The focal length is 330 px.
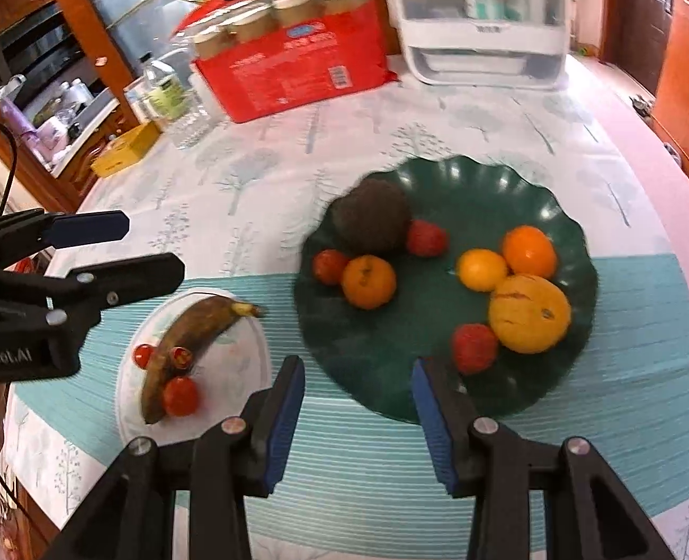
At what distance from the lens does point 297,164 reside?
385 millimetres

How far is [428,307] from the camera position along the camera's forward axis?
0.777ft

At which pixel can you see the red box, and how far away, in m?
(294,69), 0.408 m

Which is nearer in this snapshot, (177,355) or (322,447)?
(322,447)

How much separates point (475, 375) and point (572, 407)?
8.0 centimetres

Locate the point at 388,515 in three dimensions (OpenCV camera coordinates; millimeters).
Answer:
(28, 157, 173)

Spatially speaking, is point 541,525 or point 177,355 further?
point 177,355

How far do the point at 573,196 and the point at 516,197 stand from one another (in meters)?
0.08

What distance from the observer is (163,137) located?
1.976ft

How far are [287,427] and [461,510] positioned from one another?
160 mm

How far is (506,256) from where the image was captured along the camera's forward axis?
21.3cm

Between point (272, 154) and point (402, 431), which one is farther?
point (272, 154)

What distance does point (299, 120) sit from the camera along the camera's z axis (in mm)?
450

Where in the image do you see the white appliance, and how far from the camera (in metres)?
(479, 29), 0.301 metres

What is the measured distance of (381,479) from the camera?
189 mm

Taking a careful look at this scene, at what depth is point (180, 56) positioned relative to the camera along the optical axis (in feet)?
1.55

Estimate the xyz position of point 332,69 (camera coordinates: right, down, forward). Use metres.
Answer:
(-0.021, -0.315, 0.412)

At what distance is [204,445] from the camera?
6.8 centimetres

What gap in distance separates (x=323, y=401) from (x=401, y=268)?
0.12 m
